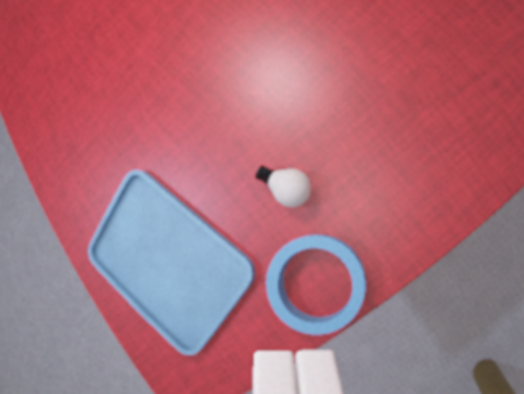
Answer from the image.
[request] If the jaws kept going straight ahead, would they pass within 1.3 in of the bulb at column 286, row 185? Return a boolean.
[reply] true
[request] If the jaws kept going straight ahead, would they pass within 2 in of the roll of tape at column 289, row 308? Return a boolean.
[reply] false
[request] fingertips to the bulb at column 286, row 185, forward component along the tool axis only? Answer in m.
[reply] about 0.264 m
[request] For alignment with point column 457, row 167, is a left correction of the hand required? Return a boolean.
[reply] false
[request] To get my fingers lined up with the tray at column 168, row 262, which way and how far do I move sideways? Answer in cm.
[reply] left: 11.8 cm
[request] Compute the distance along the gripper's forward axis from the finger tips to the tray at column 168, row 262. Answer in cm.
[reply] about 31.2 cm
